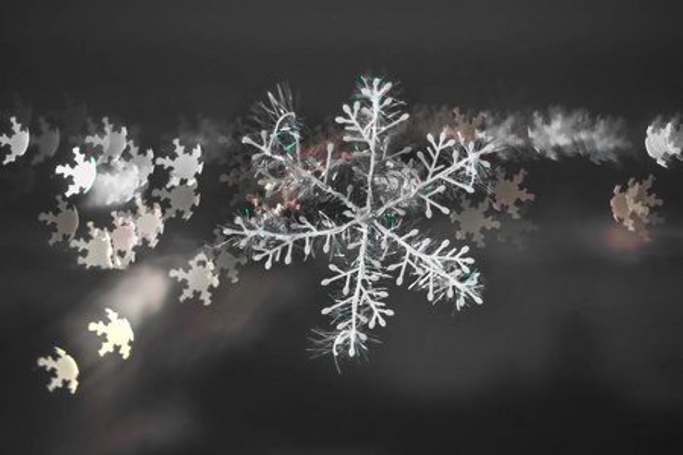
The real width of the snowflake ornament at (360, 211) is roughly 10.0 cm.
Along its longest axis, the snowflake arm at (434, 267) measures 4.6 cm.
The z-distance from the camera to the snowflake arm at (434, 267) is 25.5 cm.
To fit around the snowflake arm at (434, 267), the fingers should spread 1.9 cm.
Going straight from the snowflake ornament at (360, 211) to the snowflake arm at (434, 267) covers 3.3 cm.
